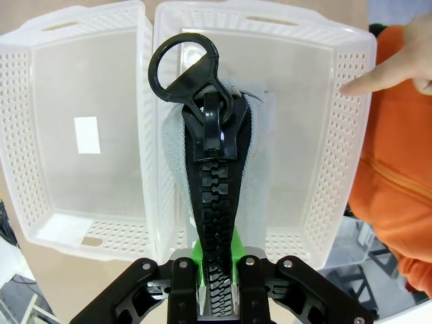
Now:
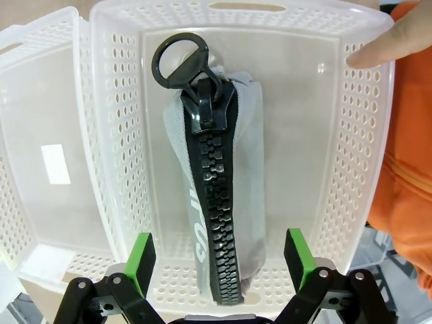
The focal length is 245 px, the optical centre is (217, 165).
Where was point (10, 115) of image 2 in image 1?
[44, 88]
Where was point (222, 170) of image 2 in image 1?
moved
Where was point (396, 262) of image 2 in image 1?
[378, 262]
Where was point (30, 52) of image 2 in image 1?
[75, 33]
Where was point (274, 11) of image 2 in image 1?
[289, 26]
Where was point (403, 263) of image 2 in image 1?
[384, 263]
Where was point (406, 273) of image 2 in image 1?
[387, 273]
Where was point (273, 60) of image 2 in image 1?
[283, 61]
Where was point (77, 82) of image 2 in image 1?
[138, 60]
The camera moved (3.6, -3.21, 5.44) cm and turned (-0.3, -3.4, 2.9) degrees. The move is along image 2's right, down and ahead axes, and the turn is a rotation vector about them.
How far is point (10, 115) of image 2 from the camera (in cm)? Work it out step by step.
In image 1: (44, 88)
Lens distortion: too large to triangulate
Depth ≈ 22.7 cm
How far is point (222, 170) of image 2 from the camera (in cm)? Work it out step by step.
In image 1: it moved, so can't triangulate
Depth ≈ 14.4 cm
